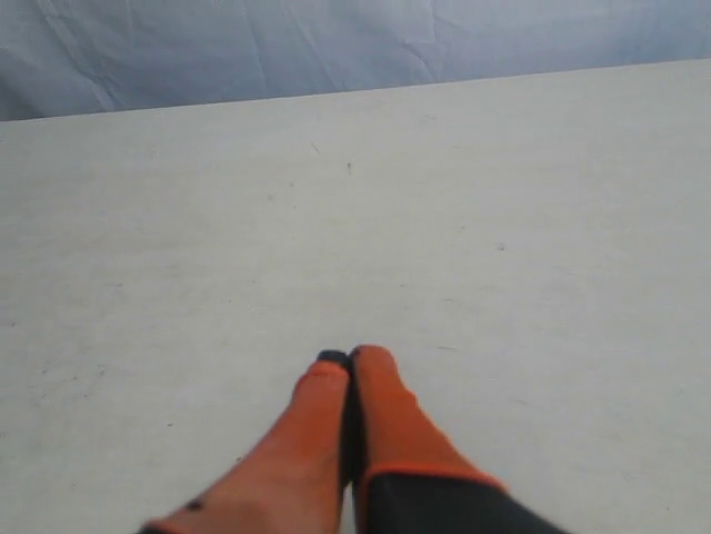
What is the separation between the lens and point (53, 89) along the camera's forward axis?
890mm

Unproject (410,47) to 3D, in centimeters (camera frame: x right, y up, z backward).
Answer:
(7.7, 27.0, -75.6)

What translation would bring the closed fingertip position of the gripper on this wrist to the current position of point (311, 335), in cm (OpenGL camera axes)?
(-2.7, -2.6, -23.0)

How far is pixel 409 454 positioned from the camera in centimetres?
7.7

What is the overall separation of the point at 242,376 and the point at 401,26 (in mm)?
571

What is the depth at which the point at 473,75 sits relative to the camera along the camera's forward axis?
2.495 ft

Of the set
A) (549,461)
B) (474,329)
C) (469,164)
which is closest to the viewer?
(549,461)

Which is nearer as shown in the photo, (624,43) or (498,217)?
(498,217)

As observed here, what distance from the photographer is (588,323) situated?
330 mm

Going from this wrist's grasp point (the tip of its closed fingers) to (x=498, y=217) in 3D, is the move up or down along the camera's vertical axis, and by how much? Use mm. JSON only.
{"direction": "up", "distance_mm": 53}

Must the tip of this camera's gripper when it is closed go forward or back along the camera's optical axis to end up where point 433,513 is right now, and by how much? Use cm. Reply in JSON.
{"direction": "back", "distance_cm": 5.8}

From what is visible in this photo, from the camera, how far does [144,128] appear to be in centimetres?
64.9

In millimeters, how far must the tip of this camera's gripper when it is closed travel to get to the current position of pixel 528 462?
185

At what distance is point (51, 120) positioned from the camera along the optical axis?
2.300 feet

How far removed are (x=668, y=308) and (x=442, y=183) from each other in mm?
202

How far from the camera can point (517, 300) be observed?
352 mm

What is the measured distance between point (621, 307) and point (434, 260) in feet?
0.40

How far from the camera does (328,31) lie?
2.509 ft

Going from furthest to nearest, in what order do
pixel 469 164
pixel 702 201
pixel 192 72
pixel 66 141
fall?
pixel 192 72 → pixel 66 141 → pixel 469 164 → pixel 702 201

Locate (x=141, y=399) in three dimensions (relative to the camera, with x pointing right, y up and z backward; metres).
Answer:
(-0.126, -0.092, -0.327)

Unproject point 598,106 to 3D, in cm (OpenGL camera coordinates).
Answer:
(24.2, 13.7, -54.9)

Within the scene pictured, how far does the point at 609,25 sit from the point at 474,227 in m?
0.45

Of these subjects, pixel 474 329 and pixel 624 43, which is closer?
pixel 474 329

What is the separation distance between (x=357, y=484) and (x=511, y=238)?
0.32 metres

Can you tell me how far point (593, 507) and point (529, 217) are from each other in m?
0.22

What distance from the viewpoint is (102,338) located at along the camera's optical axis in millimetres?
373

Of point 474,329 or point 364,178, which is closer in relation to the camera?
point 474,329
